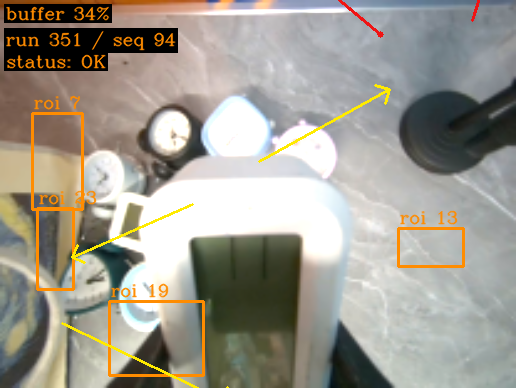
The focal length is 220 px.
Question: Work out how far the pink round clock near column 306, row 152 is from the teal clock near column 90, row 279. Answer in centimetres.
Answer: 34.7cm

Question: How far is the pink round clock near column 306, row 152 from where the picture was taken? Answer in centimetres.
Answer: 31.8cm

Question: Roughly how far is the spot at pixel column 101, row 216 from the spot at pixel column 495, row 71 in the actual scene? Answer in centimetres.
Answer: 62.8cm

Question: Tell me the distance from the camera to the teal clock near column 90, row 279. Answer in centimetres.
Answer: 29.5cm

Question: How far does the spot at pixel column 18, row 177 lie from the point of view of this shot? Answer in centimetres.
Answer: 24.9cm

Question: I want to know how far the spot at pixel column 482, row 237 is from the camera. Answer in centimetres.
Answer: 30.5cm

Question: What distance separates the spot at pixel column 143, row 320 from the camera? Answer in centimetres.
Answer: 28.0cm

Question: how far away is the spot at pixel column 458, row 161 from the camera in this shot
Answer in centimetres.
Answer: 30.7cm

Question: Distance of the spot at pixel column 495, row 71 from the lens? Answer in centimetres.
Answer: 33.4cm

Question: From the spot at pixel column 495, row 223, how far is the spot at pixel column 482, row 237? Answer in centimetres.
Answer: 2.6cm

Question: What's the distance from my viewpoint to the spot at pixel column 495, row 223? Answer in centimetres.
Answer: 30.6cm

